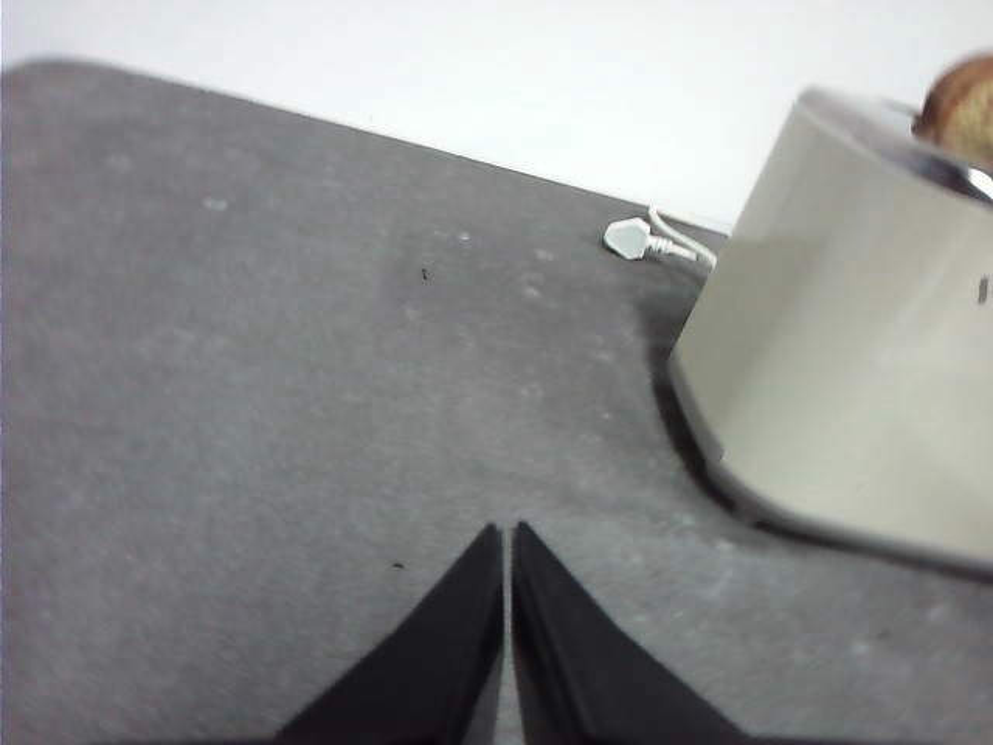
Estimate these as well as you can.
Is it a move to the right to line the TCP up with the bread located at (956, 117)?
Yes.

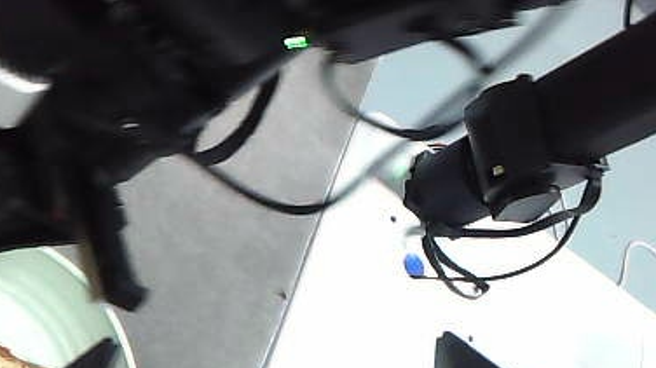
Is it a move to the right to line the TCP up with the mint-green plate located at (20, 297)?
No.

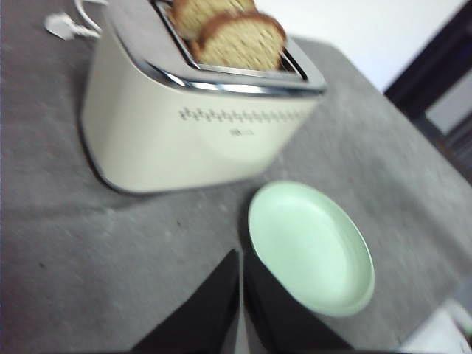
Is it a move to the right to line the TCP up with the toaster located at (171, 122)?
No.

